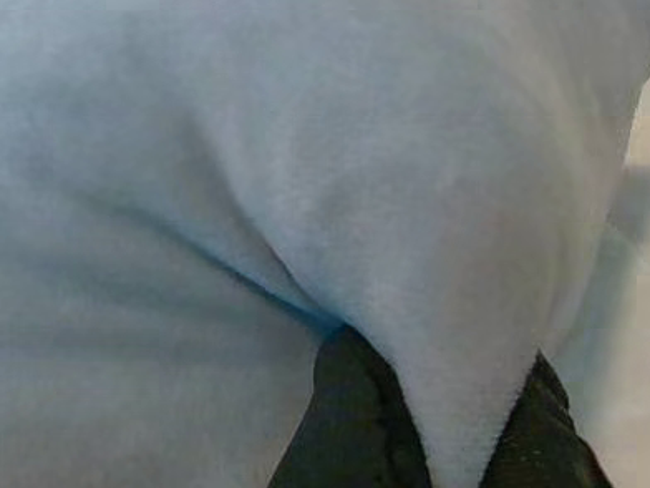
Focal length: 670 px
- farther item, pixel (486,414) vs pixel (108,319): pixel (108,319)
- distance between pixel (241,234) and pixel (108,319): 2.4 cm
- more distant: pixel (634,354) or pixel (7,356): pixel (634,354)
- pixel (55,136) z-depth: 11.1 cm
